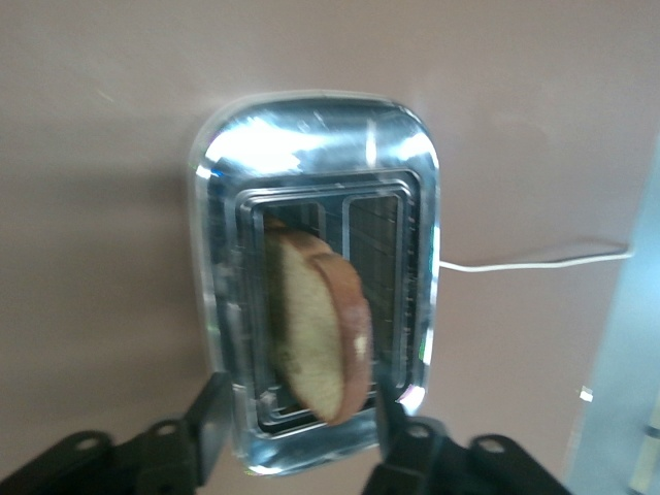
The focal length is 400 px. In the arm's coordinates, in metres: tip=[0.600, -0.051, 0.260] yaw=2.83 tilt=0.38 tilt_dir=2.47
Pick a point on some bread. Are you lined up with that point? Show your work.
Bread: at (314, 324)
Going straight down, the gripper lands at: (262, 314)
Gap right in the picture: about 0.022 m
Gap up in the picture: about 0.004 m
Picture right, in the arm's axes = (cos(yaw), sin(yaw)) = (cos(2.83), sin(2.83)) = (-0.952, 0.307)
Picture up, in the arm's axes = (-sin(yaw), cos(yaw)) = (-0.307, -0.952)
Move = gap right * picture right + gap up * picture up = 0.022 * (-0.952, 0.307) + 0.004 * (-0.307, -0.952) = (-0.022, 0.003) m
Target = tip + move = (0.600, -0.051) + (-0.022, 0.003) = (0.578, -0.048) m
Distance to move = sqrt((-0.022)^2 + 0.003^2) = 0.022 m
Lined up (within 0.02 m)? 0.022 >= 0.02, so no
